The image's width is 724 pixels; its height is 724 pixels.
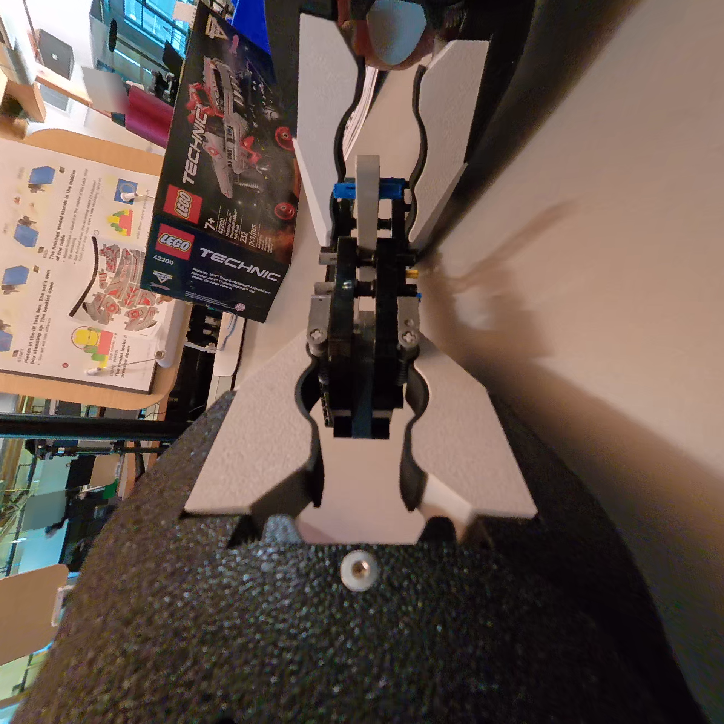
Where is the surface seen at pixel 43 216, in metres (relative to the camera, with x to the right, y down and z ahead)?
(-0.400, -0.183, 0.382)

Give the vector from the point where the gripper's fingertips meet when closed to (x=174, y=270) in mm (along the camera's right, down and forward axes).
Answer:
(-202, -85, 175)

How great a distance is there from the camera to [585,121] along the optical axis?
125 mm

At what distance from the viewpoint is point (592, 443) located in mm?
105

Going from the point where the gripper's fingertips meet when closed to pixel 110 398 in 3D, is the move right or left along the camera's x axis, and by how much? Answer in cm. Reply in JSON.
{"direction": "left", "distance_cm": 31.9}

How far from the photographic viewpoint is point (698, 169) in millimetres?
95

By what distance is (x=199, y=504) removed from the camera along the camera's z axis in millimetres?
64

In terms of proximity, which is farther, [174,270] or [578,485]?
[174,270]

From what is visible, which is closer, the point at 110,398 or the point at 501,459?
the point at 501,459

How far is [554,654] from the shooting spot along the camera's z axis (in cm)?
4.2

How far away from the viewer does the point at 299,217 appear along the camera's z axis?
373 mm

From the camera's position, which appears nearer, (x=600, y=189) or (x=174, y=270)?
(x=600, y=189)

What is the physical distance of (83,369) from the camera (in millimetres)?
380

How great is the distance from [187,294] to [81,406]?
1675 millimetres

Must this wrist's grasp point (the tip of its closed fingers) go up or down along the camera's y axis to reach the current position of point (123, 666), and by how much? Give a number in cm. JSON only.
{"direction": "down", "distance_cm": 5.5}

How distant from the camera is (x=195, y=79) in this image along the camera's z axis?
1.047 ft

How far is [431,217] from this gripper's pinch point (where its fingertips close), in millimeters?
75

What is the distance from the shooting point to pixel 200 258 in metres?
0.33

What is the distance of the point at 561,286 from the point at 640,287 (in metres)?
0.03

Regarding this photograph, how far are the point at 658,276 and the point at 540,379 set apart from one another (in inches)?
1.93

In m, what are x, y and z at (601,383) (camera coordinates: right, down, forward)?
(0.084, 0.008, 0.106)

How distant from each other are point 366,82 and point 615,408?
0.33m

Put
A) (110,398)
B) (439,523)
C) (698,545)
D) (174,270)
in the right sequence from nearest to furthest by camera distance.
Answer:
1. (439,523)
2. (698,545)
3. (174,270)
4. (110,398)

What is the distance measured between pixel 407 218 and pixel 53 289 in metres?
0.46

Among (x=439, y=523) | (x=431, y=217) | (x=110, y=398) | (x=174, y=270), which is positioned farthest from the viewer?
(x=110, y=398)

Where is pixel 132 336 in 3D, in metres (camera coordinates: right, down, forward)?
(-0.287, -0.031, 0.380)

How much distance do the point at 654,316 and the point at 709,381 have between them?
0.02 m
